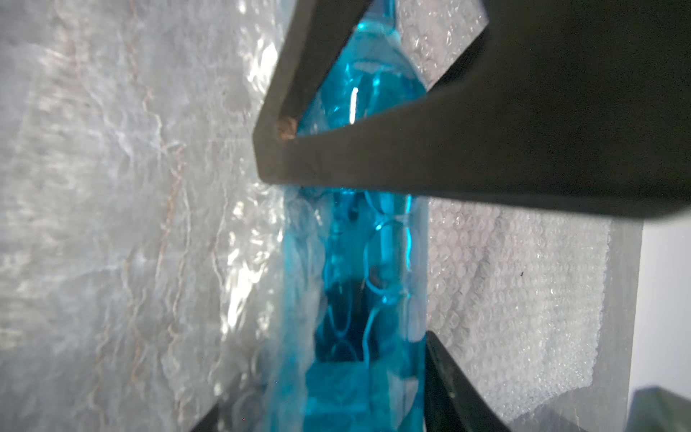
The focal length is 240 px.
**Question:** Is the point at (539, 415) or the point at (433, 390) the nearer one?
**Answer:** the point at (433, 390)

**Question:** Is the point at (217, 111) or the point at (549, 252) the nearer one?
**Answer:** the point at (217, 111)

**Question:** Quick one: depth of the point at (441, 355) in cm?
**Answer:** 7.6cm

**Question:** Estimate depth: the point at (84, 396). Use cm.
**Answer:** 7.8cm

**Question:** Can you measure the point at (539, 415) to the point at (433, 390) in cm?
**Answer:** 24.4cm

